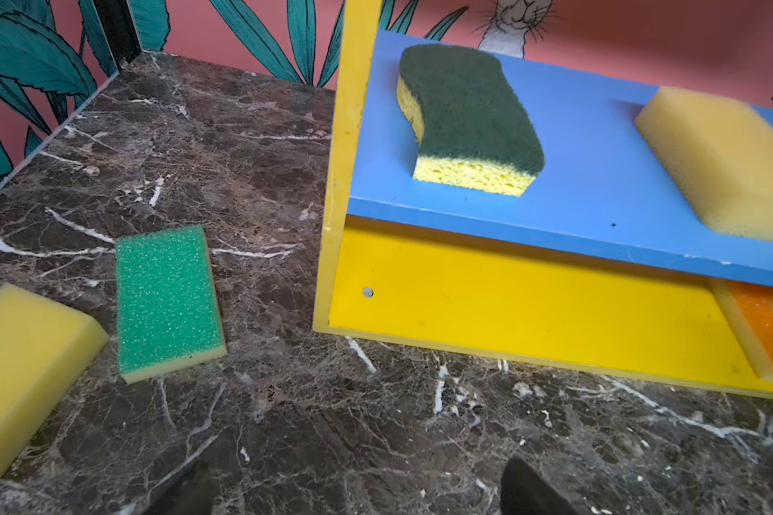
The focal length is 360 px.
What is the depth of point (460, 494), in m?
0.246
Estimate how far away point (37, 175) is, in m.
0.351
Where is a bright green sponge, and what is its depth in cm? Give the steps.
Location: (168, 308)
Edges: (150, 233), (174, 370)
Apparent size = √((174 - 150)² + (370 - 233)²) = 139 px
Real size ≈ 11.5 cm
Depth = focal length × real size / apparent size = 360 × 11.5 / 139 = 29.8 cm
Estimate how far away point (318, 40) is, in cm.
50.6
